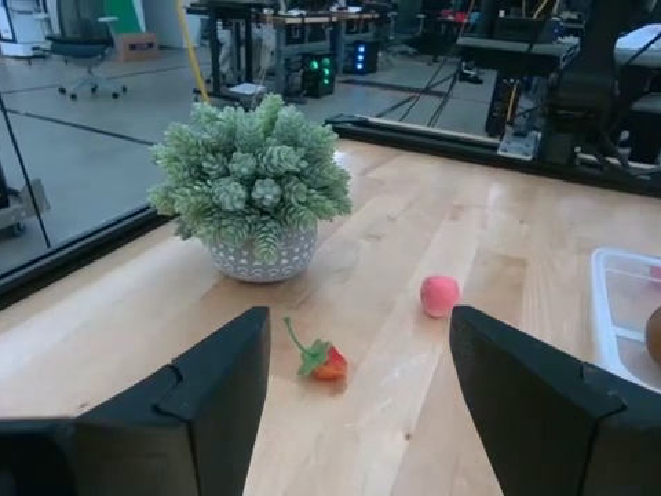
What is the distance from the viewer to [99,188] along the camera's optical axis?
2388 mm

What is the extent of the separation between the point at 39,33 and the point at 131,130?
6.834ft

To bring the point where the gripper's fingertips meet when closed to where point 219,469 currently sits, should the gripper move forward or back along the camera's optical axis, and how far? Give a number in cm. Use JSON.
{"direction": "back", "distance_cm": 3.9}

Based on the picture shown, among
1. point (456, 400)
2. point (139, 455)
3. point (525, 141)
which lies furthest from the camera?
point (525, 141)

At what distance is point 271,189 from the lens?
30.0 centimetres

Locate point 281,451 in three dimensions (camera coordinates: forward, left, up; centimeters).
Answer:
(23.7, 2.6, -10.9)

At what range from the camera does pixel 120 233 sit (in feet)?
1.365

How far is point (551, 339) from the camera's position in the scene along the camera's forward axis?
0.330 metres

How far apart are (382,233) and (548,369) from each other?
399 mm

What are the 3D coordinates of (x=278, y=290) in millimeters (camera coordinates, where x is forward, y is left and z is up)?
(368, 43, -35)

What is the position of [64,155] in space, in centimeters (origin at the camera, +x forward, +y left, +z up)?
(280.2, 169.8, 59.2)

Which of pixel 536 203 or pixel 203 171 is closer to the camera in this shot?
pixel 203 171

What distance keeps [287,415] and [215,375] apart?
0.666 feet

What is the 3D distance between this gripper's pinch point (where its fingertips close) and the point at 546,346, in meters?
0.042

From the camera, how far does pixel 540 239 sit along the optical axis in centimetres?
47.8

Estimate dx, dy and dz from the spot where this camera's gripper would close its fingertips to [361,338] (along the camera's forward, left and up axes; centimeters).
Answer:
(21.2, -1.4, -4.5)

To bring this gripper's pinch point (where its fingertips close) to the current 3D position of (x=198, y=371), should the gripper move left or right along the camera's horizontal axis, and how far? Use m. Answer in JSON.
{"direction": "left", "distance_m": 0.030}

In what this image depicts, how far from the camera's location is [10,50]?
429.5 centimetres

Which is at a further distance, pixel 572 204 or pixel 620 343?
pixel 572 204

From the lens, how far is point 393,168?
0.644 meters

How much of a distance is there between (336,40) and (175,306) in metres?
4.259

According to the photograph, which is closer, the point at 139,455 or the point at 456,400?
the point at 139,455

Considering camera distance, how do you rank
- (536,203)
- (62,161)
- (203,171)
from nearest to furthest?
1. (203,171)
2. (536,203)
3. (62,161)

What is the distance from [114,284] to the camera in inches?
14.17

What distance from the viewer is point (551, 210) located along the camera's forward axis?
1.797 feet

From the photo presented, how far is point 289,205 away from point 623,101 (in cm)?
92.4

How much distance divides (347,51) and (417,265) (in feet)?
14.181
